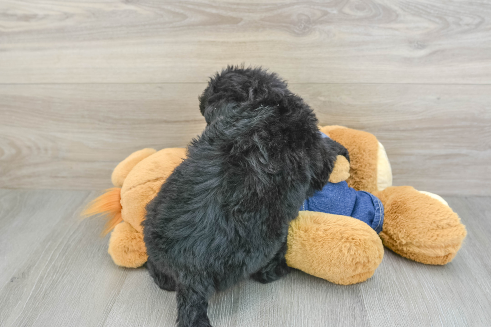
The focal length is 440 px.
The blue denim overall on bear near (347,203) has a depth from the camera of 23.2 inches.
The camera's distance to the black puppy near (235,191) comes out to 18.9 inches.
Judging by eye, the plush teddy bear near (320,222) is 21.8 inches from the camera.
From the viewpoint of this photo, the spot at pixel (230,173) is 19.0 inches away.
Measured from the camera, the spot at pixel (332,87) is 27.2 inches away.
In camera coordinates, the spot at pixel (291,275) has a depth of 23.2 inches.
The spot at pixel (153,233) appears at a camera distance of 19.4 inches.
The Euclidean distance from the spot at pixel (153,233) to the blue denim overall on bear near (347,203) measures 10.2 inches.
